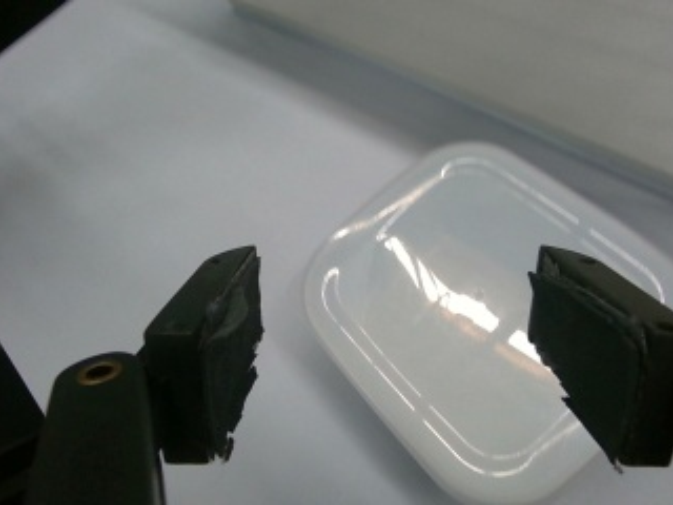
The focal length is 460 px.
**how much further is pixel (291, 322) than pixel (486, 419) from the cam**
11.2 centimeters

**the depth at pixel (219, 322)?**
7.8 centimeters

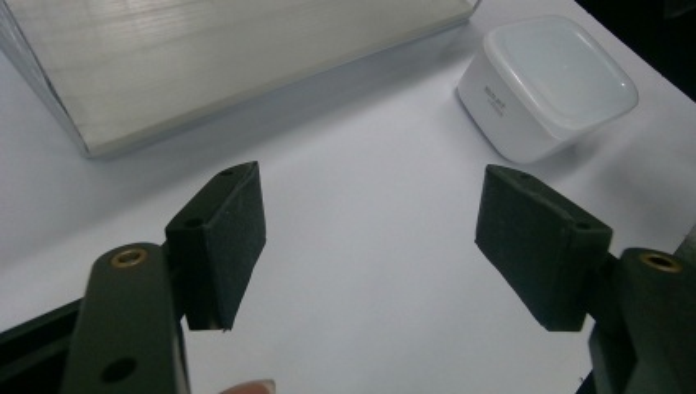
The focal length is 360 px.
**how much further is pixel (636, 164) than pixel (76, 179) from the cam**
14.5 centimeters

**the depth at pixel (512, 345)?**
24.9 centimeters

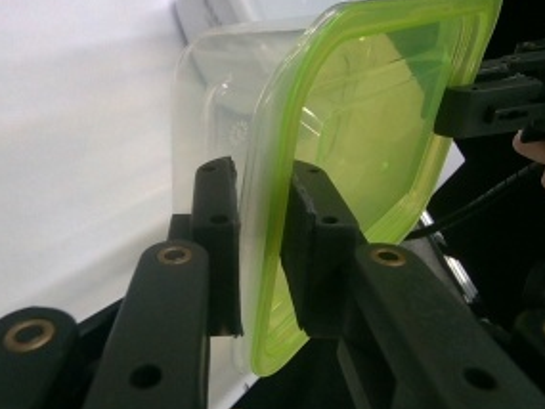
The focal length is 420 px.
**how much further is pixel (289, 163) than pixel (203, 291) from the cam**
3.4 centimeters

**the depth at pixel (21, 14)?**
21.4 centimeters

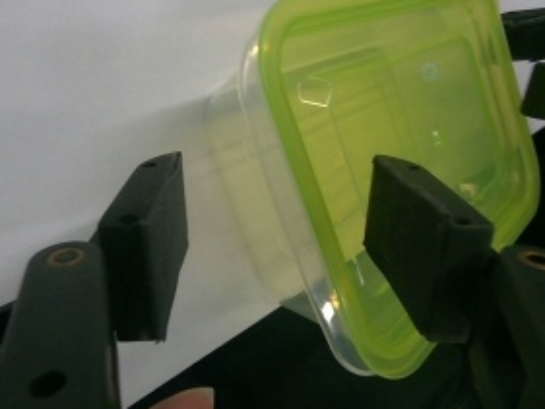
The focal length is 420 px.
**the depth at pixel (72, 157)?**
11.7 centimeters

